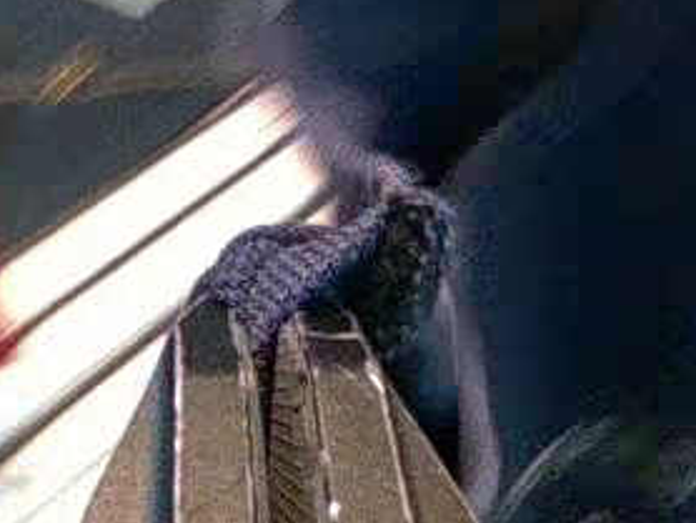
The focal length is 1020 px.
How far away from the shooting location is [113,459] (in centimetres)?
7.0

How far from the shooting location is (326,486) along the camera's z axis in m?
0.071

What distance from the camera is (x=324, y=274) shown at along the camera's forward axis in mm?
88

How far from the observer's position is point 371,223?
0.094 m

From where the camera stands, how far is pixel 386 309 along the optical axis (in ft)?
0.315

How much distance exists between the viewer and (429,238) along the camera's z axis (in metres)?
0.096
